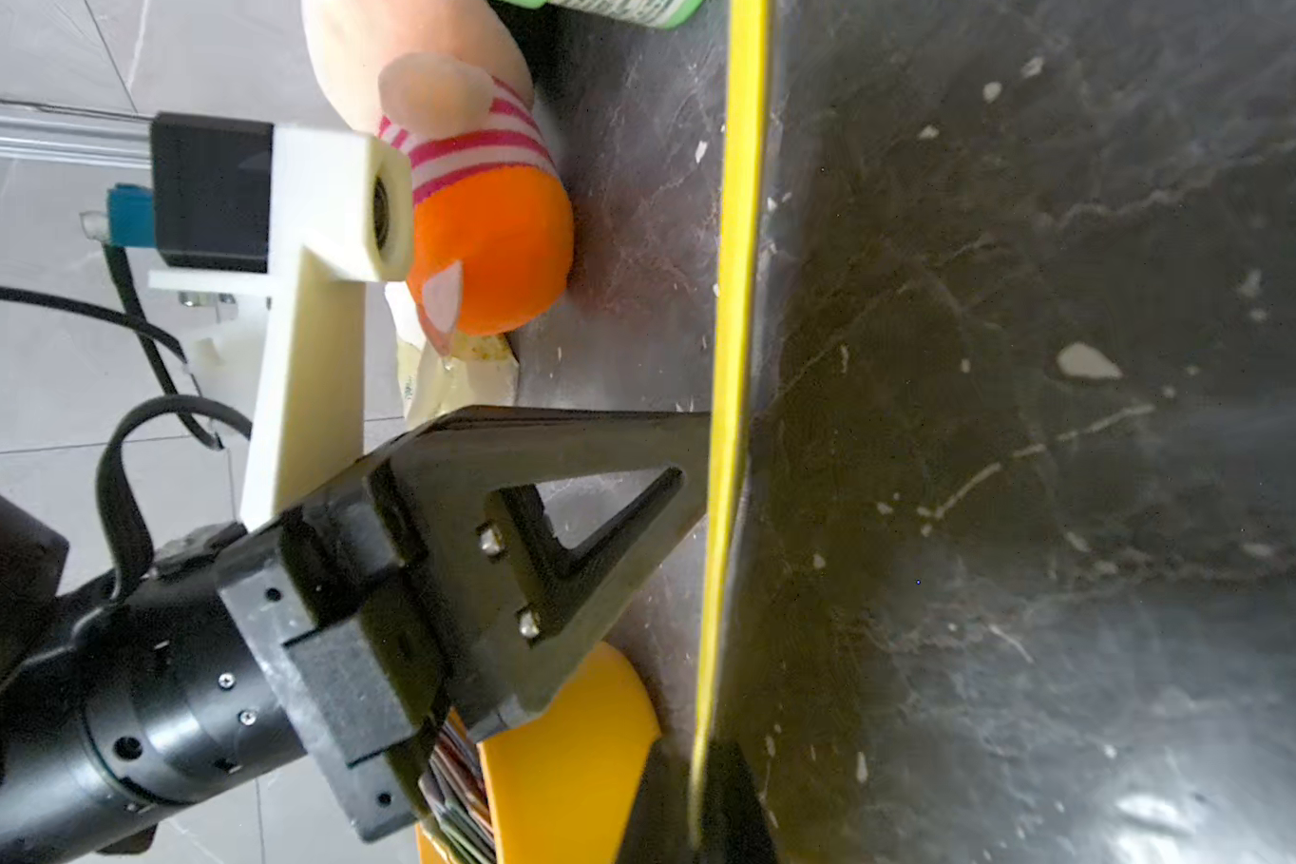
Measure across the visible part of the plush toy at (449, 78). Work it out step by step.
Actual size: about 7.4 cm
Endpoints: (337, 110), (523, 57)
Apparent size = sqrt((523 - 337)^2 + (110 - 57)^2) = 193 px
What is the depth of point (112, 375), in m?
0.621
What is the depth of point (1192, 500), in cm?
9.0
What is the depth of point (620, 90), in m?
0.225
